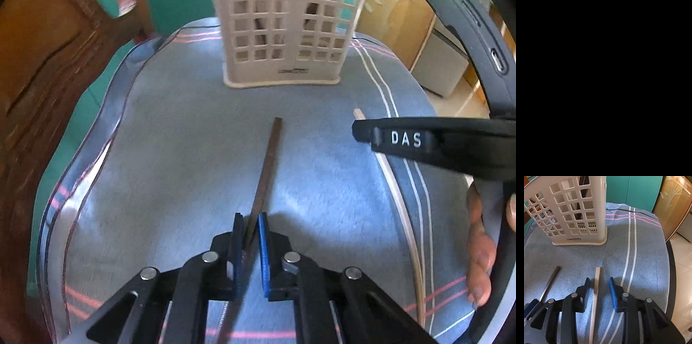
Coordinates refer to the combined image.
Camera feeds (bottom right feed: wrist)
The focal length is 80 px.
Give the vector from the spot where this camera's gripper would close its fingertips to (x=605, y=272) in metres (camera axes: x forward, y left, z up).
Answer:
(0.001, -0.007, 0.016)

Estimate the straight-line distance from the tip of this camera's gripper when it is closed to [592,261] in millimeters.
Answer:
38

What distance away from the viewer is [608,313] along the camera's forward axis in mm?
102

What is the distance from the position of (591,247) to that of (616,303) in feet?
0.36

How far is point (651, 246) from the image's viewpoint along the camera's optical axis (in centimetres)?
15.7

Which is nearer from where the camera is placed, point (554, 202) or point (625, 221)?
point (554, 202)

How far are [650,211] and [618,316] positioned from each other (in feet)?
4.41

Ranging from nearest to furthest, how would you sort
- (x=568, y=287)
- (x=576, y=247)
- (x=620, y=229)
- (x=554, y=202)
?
(x=554, y=202)
(x=568, y=287)
(x=576, y=247)
(x=620, y=229)

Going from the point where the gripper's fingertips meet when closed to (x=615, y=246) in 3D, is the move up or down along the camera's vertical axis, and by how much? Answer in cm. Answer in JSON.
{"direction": "up", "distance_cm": 6.4}

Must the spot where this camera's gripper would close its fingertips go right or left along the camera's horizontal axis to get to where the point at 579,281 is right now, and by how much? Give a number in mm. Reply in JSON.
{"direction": "left", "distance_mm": 33}

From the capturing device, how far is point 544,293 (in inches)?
4.04

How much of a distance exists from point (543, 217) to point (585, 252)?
21.9 cm

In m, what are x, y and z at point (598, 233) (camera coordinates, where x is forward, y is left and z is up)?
(0.133, 0.016, 0.046)

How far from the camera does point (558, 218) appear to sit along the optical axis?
96mm

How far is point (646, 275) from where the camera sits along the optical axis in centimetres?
13.1

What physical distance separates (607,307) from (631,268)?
0.08 metres

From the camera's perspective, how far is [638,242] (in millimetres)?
160

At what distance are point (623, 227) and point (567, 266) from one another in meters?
0.15

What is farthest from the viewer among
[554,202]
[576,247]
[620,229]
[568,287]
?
[620,229]

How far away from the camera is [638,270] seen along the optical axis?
135 millimetres

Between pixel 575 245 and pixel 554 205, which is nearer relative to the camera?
pixel 554 205

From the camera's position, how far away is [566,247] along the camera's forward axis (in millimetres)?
146

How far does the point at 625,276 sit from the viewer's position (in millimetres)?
129

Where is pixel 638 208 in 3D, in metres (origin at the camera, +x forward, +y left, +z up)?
(0.950, -0.488, 0.772)

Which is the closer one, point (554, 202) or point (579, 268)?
point (554, 202)

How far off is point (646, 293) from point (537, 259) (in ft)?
0.77

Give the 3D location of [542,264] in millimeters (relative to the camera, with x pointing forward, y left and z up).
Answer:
(125, 137, -10)
